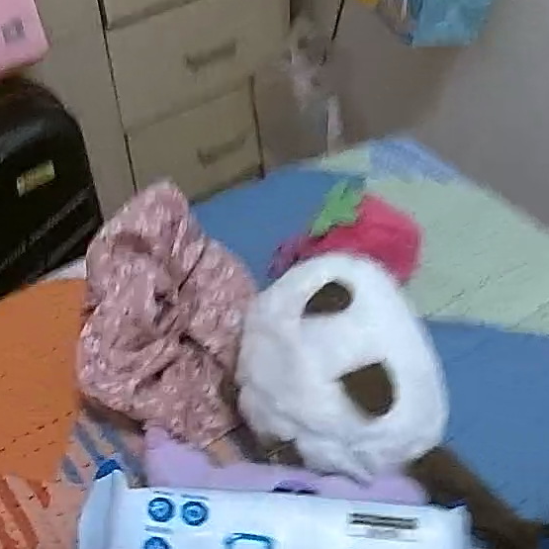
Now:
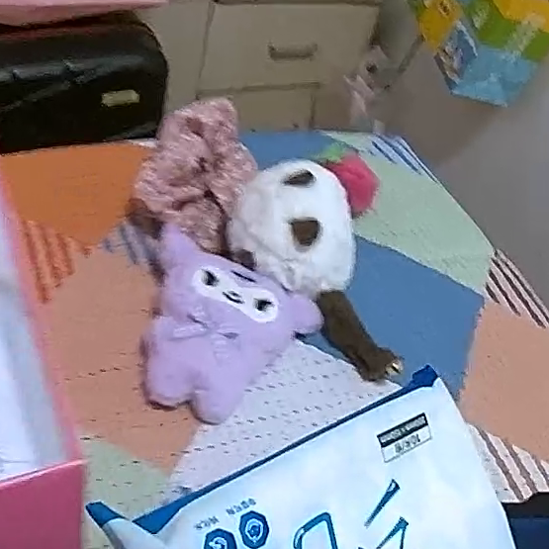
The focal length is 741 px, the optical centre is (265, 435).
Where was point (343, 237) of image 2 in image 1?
[421, 365]
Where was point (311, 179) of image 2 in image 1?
[344, 293]
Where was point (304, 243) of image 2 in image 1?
[373, 411]
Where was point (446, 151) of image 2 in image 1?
[418, 110]
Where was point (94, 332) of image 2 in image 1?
out of view
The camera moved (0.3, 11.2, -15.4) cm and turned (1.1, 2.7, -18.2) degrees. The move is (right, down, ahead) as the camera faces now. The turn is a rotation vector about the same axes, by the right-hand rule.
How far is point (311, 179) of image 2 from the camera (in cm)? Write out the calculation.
Same point in image 1: (344, 293)
Lens distortion: too large to triangulate
Depth ≈ 40.5 cm
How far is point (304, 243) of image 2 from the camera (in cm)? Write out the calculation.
Same point in image 1: (373, 411)
Lens distortion: small
Corrected for the turn = (373, 411) rotated by (-1.1, -2.7, 18.2) degrees = (338, 454)
Parallax in y = 454 - 243 = 211 px
Pixels from centre = 454 - 435 = 19 px
Depth = (focal length · move down - pixels from centre · move ahead) / parallax = (741 · 11.2 - 19 · (-15.4)) / 211 = (8299.2 - (-292.6)) / 211 = 8591.8 / 211 = 40.7 cm
